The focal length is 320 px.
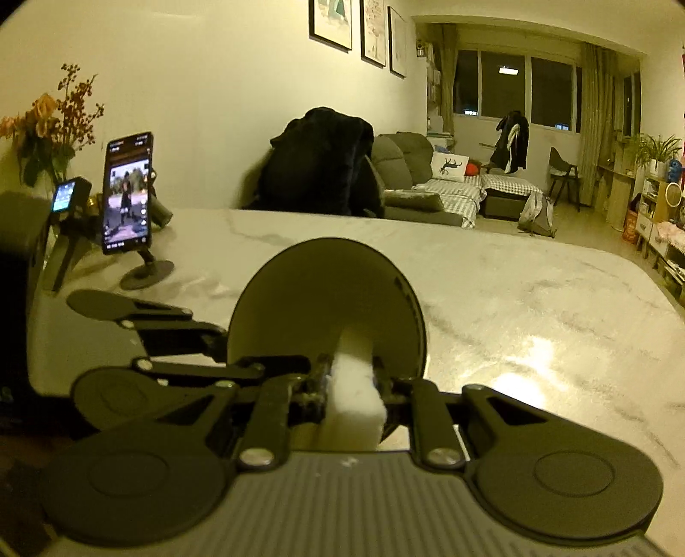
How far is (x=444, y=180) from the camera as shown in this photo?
2.76m

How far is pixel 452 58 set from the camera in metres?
3.31

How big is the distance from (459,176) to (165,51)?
2630 millimetres

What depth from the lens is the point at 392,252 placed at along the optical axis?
448 mm

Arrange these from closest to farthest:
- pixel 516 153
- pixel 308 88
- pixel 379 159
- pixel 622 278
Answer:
pixel 622 278 < pixel 308 88 < pixel 379 159 < pixel 516 153

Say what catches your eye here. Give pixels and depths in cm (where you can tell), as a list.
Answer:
- stand [147, 274]: 41.3 cm
- white sponge block [353, 403]

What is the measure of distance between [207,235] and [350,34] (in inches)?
74.12

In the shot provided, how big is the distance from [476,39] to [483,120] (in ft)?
4.08

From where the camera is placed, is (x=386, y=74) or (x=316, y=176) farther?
(x=386, y=74)

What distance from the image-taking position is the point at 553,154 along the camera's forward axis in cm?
336.6

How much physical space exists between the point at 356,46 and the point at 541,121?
10.358 ft

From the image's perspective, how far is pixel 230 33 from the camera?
89.3 cm

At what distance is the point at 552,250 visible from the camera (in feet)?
1.45

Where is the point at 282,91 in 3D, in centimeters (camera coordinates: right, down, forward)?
(-33.6, -92.9, 128.7)

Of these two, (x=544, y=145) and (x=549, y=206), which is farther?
(x=544, y=145)

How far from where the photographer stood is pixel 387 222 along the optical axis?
56.8 cm

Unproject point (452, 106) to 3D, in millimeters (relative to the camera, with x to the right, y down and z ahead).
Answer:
(1342, -2430, 3669)

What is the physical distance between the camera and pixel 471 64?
11.105 feet
